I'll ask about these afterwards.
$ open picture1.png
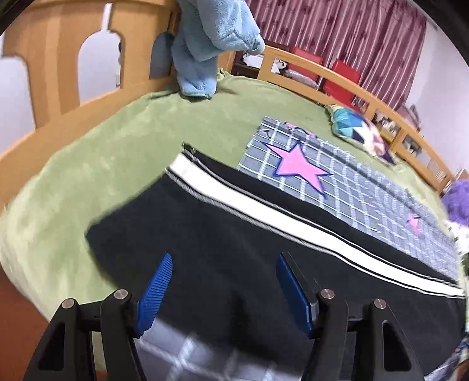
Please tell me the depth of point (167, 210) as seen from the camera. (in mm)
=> 222
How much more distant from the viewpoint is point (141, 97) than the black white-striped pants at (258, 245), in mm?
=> 229
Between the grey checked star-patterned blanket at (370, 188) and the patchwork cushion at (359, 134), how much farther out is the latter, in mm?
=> 237
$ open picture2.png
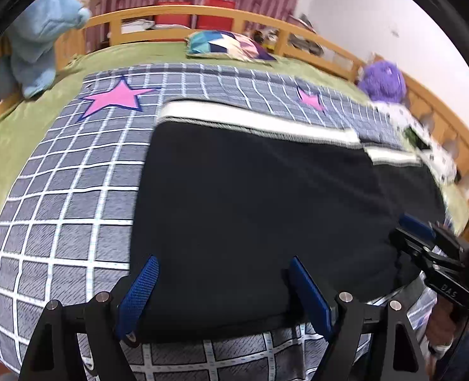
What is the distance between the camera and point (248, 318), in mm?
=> 107
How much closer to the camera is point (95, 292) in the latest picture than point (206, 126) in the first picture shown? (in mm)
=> 347
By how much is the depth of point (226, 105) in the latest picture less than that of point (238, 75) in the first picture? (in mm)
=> 1456
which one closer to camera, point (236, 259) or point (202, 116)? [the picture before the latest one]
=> point (236, 259)
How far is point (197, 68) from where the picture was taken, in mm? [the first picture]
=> 550
